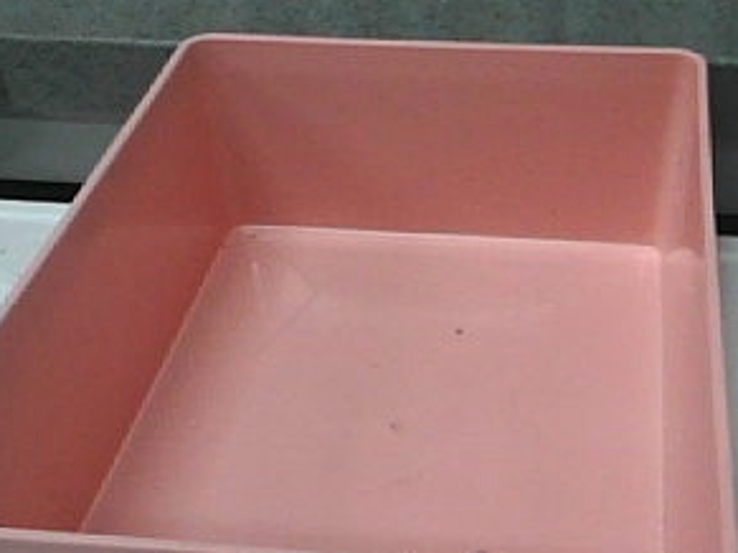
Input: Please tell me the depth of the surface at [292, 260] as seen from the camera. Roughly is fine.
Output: 62 centimeters.
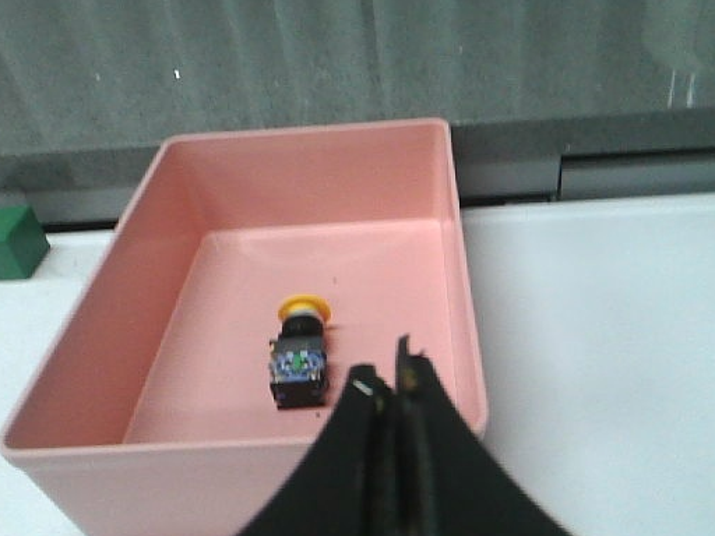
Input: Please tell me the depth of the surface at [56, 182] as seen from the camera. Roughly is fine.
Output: 62 centimeters.
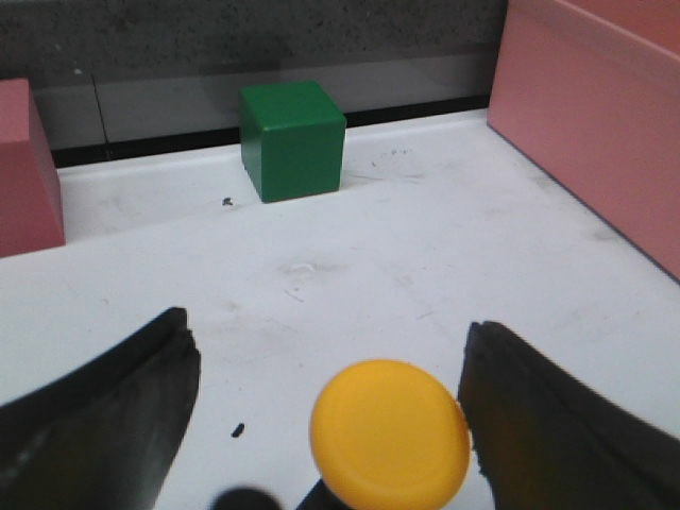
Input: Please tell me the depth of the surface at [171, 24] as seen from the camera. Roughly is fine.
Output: 28 centimeters.
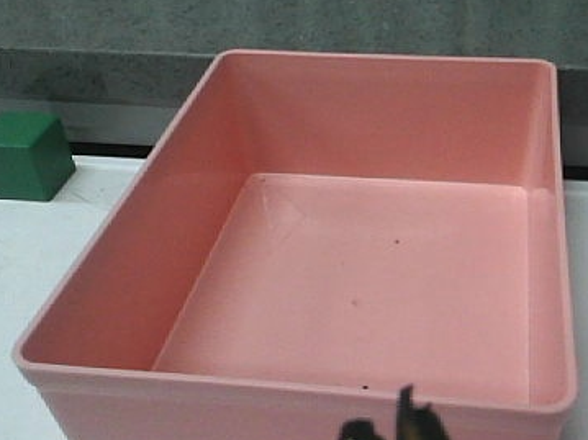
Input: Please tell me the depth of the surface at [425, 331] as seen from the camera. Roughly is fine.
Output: 49 centimeters.
